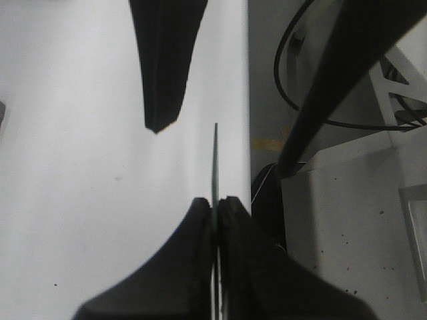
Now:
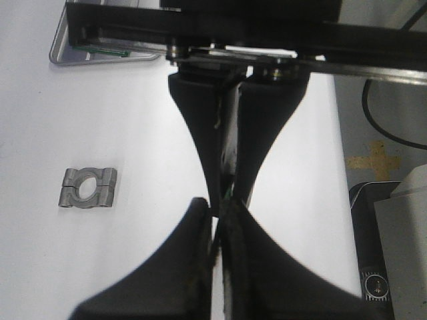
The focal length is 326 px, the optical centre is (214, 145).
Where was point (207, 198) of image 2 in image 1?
[110, 139]
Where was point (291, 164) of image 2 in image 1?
[201, 111]
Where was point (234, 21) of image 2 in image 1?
moved
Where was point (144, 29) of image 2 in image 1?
moved
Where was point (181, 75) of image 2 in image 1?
moved
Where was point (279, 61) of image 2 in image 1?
moved
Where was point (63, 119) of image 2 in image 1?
out of view
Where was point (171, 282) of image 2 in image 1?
on the gripper
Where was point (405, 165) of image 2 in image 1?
[311, 150]
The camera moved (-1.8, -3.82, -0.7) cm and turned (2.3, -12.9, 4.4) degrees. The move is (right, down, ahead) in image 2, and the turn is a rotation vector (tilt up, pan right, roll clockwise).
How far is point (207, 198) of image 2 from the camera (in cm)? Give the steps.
Same point in image 1: (110, 139)
Lens distortion: small
With the camera's turn undone = (110, 139) rotated by (-2.3, 12.9, -4.4) degrees = (187, 157)
Disparity in y = 157 - 198 = -41 px
Pixels from centre = 157 - 145 = 12 px
Depth = (focal length · move down - pixels from centre · move ahead) / disparity = (326 · (-3.82) - 12 · (-0.7)) / (-41) = (-1245.32 - (-8.4)) / (-41) = -1236.92 / (-41) = 30.2 cm
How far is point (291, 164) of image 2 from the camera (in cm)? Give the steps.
Same point in image 1: (201, 111)
Lens distortion: small
With the camera's turn undone = (201, 111) rotated by (-2.3, 12.9, -4.4) degrees = (273, 122)
Disparity in y = 122 - 164 = -42 px
Pixels from centre = 122 - 145 = -23 px
Depth = (focal length · move down - pixels from centre · move ahead) / disparity = (326 · (-3.82) - (-23) · (-0.7)) / (-42) = (-1245.32 - 16.1) / (-42) = -1261.42 / (-42) = 30.0 cm
